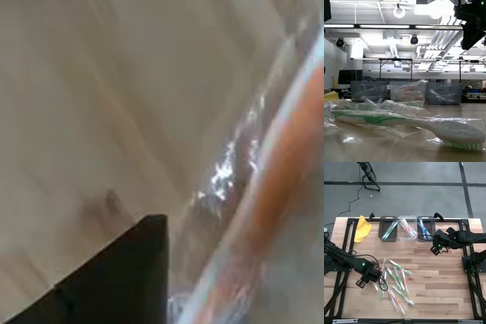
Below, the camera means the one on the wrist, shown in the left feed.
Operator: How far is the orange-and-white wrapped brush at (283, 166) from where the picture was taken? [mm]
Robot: 116mm
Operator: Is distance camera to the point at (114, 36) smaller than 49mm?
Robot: no
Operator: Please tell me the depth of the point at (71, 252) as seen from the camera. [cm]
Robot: 12.1cm
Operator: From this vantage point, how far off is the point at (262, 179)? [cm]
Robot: 11.7cm
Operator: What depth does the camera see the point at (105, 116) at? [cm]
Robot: 11.2cm
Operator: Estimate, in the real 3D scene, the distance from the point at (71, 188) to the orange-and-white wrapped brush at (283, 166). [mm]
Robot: 42mm
